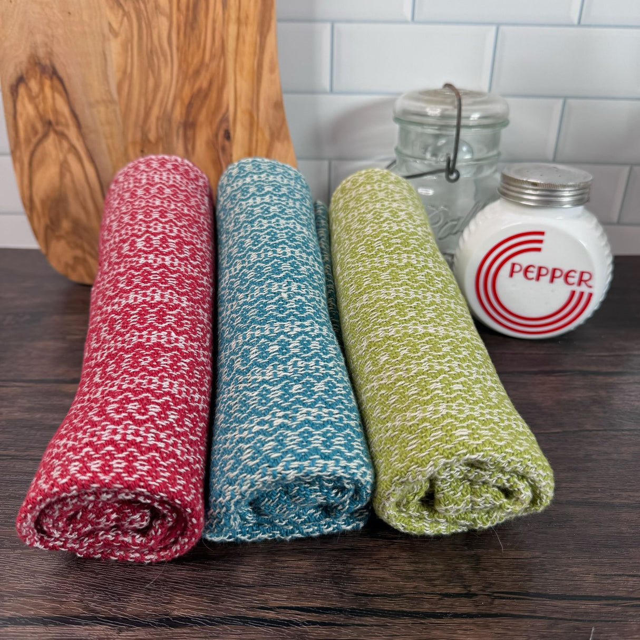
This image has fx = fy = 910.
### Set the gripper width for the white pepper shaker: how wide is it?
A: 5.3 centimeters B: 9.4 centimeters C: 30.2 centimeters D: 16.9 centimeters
B

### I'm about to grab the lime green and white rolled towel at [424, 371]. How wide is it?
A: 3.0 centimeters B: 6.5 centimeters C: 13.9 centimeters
B

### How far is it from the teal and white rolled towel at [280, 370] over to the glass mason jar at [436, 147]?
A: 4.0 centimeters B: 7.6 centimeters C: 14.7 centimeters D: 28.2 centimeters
D

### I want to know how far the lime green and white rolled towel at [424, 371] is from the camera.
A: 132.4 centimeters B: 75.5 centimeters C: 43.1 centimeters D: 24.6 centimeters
C

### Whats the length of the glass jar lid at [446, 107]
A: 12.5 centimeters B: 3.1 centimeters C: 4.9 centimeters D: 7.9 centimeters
D

